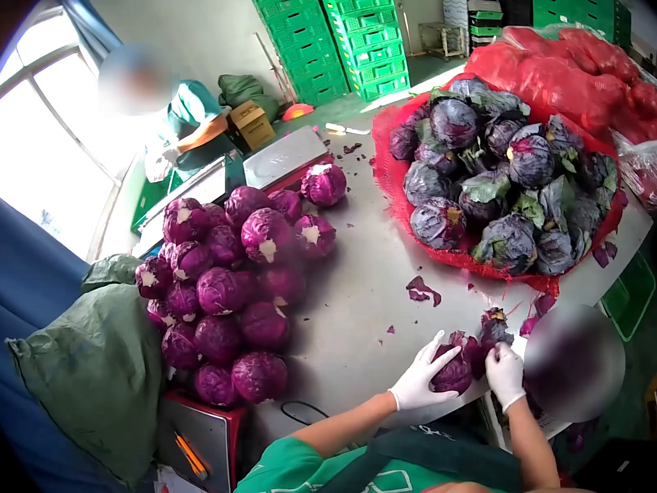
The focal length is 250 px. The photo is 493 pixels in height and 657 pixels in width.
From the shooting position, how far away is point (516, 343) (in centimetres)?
40.7

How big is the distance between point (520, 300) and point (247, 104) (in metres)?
2.765

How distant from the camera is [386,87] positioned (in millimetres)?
2090

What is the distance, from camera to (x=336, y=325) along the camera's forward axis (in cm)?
57.7

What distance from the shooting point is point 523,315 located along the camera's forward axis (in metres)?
0.435

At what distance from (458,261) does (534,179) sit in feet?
0.861

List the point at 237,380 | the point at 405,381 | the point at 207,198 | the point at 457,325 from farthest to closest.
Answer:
1. the point at 207,198
2. the point at 457,325
3. the point at 237,380
4. the point at 405,381

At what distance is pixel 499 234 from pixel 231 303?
58.8cm

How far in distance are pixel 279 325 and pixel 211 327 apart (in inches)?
6.13

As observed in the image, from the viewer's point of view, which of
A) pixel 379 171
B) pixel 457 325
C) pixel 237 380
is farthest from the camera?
pixel 379 171

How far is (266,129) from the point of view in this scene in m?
2.411

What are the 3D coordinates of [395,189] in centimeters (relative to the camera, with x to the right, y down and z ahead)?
(18.2, -15.6, 66.5)

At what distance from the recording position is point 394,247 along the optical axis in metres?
0.649

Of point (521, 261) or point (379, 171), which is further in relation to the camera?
point (379, 171)

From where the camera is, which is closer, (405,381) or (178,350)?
(405,381)

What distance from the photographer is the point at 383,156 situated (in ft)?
2.155

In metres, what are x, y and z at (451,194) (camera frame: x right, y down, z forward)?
(0.329, -0.141, 0.613)

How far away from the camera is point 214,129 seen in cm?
93.2

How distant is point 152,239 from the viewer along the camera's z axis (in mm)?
1098

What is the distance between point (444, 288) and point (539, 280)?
0.244 metres

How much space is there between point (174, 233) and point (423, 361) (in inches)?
23.71

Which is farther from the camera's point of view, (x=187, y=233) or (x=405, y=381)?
(x=187, y=233)

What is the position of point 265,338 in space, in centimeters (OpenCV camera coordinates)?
(-14.0, 20.0, 51.8)
